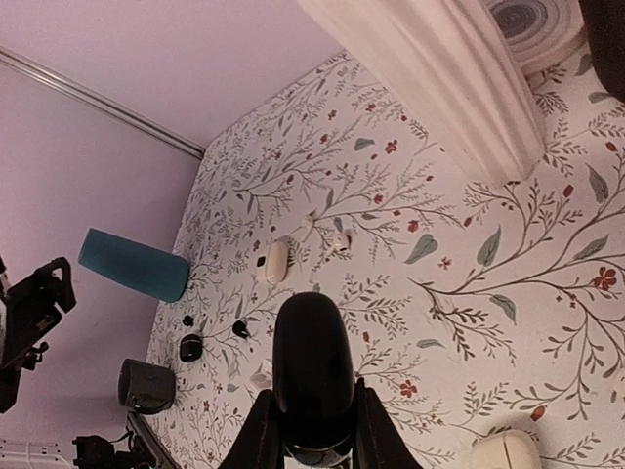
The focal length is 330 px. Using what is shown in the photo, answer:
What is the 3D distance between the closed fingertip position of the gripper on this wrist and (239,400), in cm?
33.4

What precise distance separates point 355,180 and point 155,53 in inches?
19.95

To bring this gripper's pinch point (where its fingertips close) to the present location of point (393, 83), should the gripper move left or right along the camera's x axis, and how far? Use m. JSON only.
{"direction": "right", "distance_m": 0.043}

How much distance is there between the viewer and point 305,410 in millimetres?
73

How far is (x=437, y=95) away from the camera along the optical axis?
0.160 m

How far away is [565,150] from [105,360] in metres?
0.916

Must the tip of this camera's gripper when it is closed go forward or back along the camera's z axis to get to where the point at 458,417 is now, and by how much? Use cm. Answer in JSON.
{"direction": "forward", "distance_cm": 9.8}

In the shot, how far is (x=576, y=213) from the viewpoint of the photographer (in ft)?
0.585

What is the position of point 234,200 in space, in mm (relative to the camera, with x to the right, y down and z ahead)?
(-139, -56, 576)

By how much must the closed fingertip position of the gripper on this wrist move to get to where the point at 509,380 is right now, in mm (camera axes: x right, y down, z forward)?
(126, 44, 84)

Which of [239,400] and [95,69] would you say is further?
[95,69]

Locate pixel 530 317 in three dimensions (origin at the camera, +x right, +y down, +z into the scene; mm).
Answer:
(143, 56, 183)

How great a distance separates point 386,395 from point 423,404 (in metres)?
0.035

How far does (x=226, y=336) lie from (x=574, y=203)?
0.436 meters

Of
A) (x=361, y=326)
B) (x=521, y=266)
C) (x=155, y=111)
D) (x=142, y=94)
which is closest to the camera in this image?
(x=521, y=266)

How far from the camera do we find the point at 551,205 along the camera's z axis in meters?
0.195

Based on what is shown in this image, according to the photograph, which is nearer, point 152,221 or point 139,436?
point 139,436

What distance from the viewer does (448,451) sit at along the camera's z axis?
18.5 cm

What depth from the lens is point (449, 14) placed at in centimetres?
11.9

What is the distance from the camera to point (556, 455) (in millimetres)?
133

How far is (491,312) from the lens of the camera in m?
0.205

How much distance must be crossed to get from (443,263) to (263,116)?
500 millimetres

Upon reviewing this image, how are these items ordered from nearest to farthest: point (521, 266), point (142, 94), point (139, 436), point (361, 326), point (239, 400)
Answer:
1. point (521, 266)
2. point (361, 326)
3. point (239, 400)
4. point (139, 436)
5. point (142, 94)

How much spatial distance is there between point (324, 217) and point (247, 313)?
16.6cm

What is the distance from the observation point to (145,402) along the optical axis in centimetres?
46.2

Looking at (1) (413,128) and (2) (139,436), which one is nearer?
(1) (413,128)

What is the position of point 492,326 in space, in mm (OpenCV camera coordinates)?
(123, 65, 201)
